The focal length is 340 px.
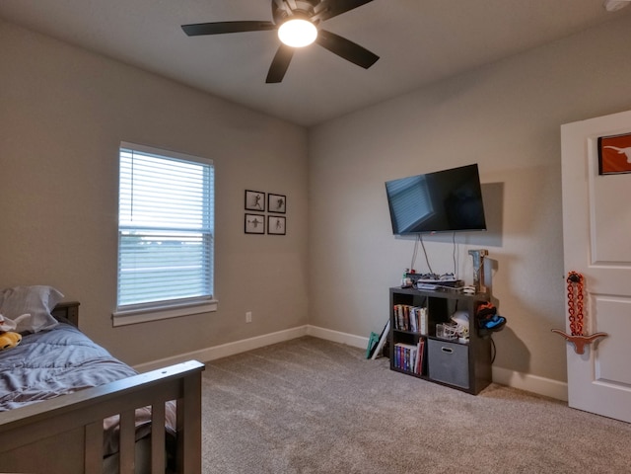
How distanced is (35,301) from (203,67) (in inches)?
86.5

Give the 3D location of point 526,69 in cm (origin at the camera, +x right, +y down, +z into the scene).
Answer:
(170, -135, 275)

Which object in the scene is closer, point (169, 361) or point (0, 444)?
point (0, 444)

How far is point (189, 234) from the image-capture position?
10.9ft

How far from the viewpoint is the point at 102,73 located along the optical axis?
2781 millimetres

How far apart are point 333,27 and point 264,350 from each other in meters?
3.09

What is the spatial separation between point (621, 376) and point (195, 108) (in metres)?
3.99

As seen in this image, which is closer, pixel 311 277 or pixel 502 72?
pixel 502 72

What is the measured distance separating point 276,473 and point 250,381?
1.19m

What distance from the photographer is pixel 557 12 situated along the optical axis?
2291 millimetres

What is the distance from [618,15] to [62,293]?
14.5ft

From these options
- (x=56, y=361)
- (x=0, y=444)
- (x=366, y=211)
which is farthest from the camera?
(x=366, y=211)

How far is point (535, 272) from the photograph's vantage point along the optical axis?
267 cm

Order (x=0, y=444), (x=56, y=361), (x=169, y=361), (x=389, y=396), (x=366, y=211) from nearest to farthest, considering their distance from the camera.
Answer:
(x=0, y=444) < (x=56, y=361) < (x=389, y=396) < (x=169, y=361) < (x=366, y=211)

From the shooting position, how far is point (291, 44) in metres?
2.02

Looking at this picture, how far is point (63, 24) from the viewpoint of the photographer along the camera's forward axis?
2.40 metres

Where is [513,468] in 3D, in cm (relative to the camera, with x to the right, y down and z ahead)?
(101, 118, 173)

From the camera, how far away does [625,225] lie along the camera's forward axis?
219 cm

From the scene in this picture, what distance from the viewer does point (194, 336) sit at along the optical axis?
3305 millimetres

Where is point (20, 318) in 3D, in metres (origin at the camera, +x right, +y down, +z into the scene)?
(-1.74, 0.48, 2.00)

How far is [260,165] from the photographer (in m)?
3.91

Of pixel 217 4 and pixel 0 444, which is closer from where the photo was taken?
pixel 0 444

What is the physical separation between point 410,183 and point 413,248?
0.66m
